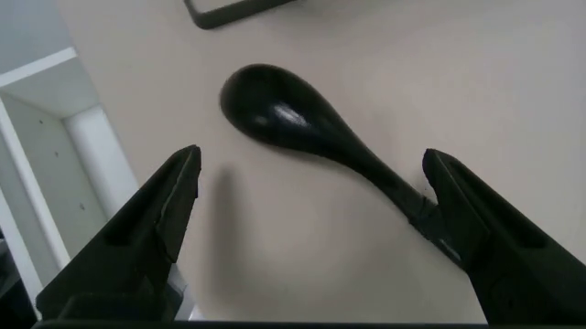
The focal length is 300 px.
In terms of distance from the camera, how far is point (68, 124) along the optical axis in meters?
0.571

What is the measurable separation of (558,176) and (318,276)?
0.605 ft

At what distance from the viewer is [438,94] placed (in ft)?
0.683

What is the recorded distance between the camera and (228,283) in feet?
0.542

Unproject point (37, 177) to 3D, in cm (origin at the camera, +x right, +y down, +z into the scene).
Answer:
(-37.0, 2.2, 43.6)

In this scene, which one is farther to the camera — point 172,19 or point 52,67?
point 52,67

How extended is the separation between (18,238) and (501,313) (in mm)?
504

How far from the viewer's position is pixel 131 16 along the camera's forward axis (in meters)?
0.188

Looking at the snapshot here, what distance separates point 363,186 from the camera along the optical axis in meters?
0.187

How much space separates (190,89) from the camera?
0.602 feet

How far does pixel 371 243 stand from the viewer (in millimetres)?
180

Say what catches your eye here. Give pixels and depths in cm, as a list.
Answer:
- spoon [275, 114]: 15.2 cm

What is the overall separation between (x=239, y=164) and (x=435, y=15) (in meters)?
0.177

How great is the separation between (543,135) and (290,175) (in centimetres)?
18.7

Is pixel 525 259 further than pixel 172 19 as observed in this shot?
No

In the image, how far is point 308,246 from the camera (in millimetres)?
175

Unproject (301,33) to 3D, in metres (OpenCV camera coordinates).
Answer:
(0.007, -0.086, 0.200)

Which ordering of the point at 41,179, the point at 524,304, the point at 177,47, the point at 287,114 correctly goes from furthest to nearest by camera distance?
the point at 41,179 → the point at 177,47 → the point at 287,114 → the point at 524,304
